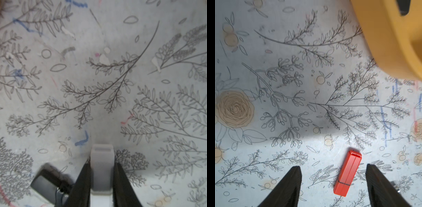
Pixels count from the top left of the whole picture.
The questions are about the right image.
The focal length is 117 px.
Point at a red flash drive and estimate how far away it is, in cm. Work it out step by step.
Pixel: (346, 174)
Opposite edges: (338, 195), (356, 150)
Apparent size = √((356 − 338)² + (195 − 150)²) = 48 px
Physical size ≈ 5.9 cm
Distance from the camera = focal length × physical size / apparent size = 117 × 5.9 / 48 = 14.4 cm
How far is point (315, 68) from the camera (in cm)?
12.5
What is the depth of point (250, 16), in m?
0.11
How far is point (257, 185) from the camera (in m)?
0.14
